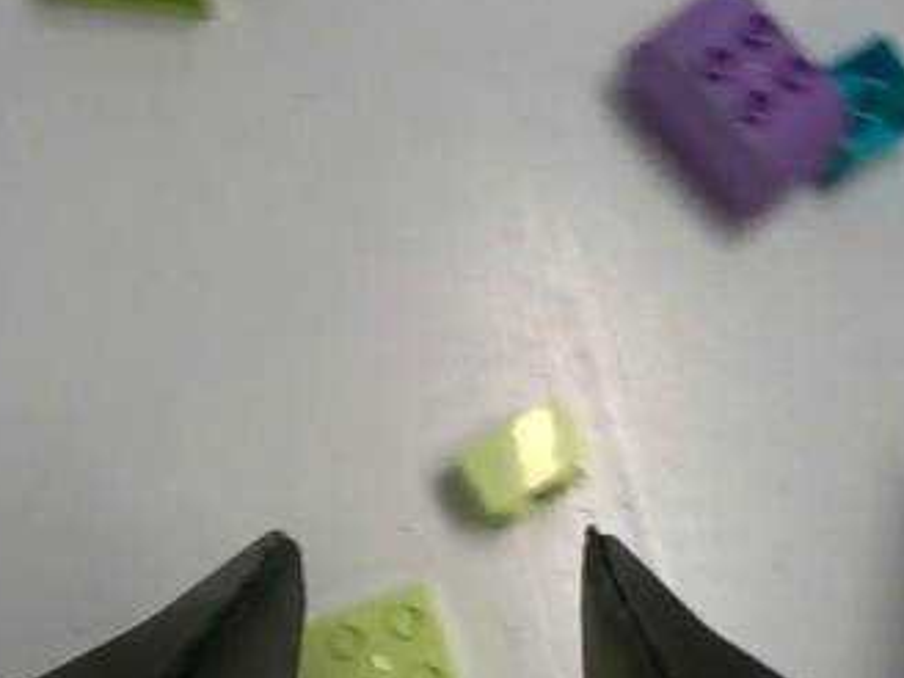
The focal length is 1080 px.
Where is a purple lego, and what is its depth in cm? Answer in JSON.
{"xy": [720, 81], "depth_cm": 29.6}
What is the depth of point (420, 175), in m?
0.32
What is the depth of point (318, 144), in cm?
32.2
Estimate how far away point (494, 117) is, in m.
0.33
